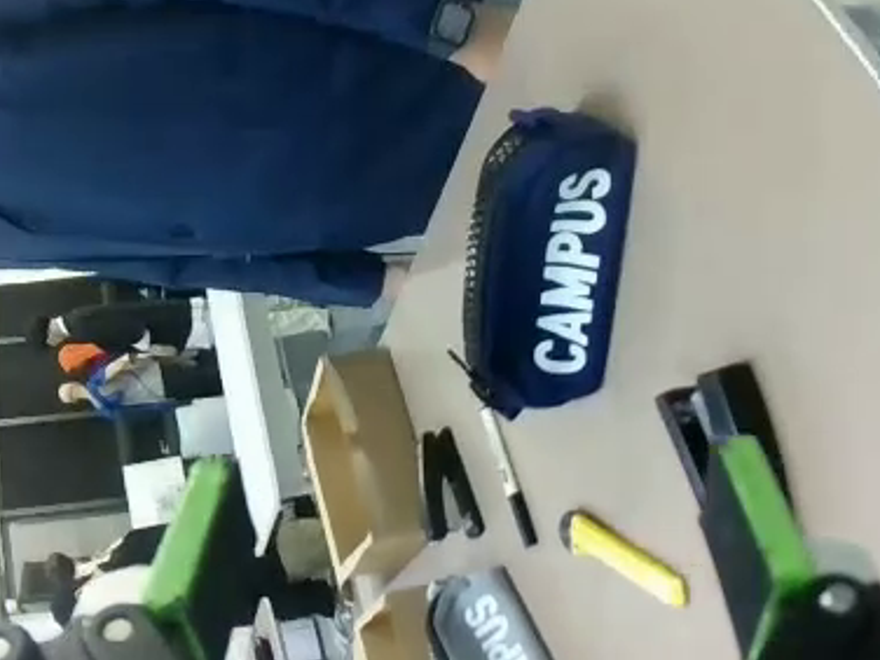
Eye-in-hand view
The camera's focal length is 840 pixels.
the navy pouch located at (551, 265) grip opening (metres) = 0.105
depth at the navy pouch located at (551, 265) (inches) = 21.8
